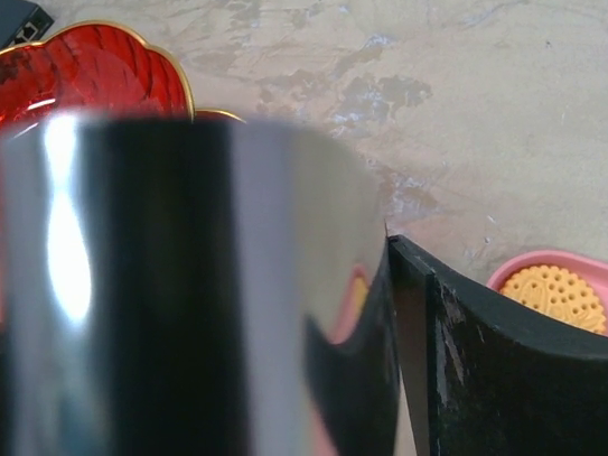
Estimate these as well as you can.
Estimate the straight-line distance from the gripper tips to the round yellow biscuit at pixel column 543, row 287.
Approx. 16.3 cm

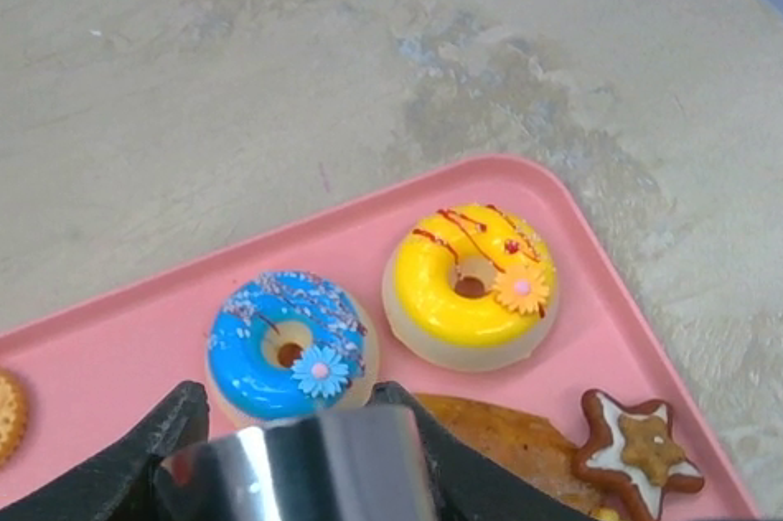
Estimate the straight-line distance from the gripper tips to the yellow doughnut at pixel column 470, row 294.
Approx. 15.3 cm

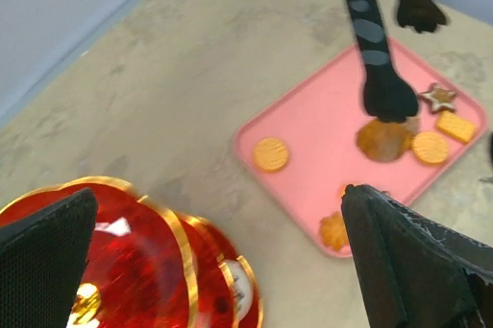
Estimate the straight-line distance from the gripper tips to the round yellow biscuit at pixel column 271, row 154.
Approx. 40.4 cm

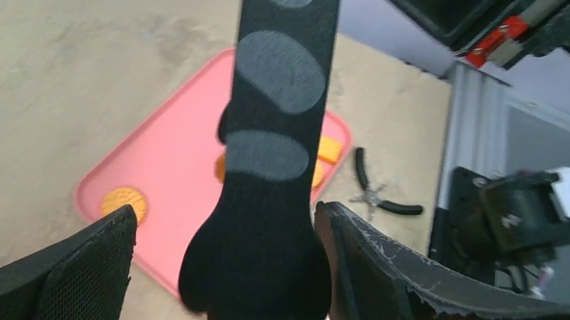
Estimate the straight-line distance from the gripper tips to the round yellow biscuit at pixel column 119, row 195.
Approx. 34.1 cm

